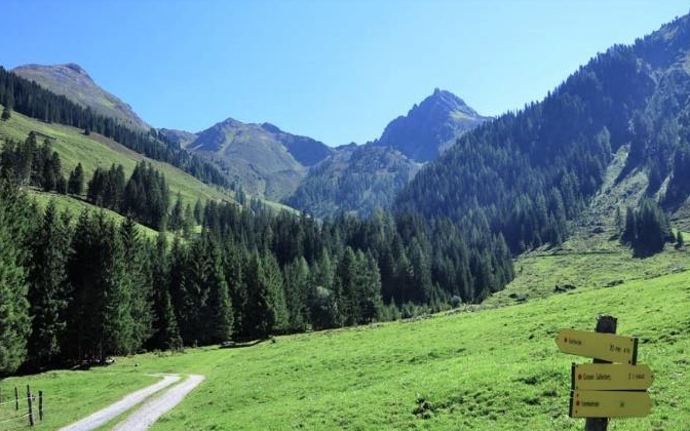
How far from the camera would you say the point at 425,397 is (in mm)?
23388

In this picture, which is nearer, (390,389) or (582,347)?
(582,347)

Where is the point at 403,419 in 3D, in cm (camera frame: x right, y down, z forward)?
(243, 853, 2125)

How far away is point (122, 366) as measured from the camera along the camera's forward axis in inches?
2714

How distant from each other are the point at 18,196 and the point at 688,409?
78161 mm

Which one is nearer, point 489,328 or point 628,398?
point 628,398

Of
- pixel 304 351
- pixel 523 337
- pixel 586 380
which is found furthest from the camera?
pixel 304 351

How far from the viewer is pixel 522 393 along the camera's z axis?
21.2 metres

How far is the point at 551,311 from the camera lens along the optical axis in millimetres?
46306

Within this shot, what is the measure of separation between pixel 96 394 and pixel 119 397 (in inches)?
207

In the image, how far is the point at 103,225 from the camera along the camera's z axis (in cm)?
7902

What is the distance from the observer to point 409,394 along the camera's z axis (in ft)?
80.3

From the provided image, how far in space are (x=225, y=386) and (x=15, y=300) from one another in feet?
113

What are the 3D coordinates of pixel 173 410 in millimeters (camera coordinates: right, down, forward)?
(-11004, 12518, 32428)

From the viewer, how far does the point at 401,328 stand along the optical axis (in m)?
58.2

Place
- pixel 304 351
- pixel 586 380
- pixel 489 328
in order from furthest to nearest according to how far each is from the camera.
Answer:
pixel 304 351, pixel 489 328, pixel 586 380

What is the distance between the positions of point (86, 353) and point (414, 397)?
67.6 meters

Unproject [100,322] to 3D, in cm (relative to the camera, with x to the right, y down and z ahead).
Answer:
(-3483, 1526, 7206)

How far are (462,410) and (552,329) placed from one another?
59.9 feet

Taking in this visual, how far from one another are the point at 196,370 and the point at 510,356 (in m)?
40.2

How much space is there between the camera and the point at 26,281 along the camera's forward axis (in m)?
65.0

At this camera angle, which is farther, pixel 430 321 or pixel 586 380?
pixel 430 321

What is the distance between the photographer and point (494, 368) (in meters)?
26.0
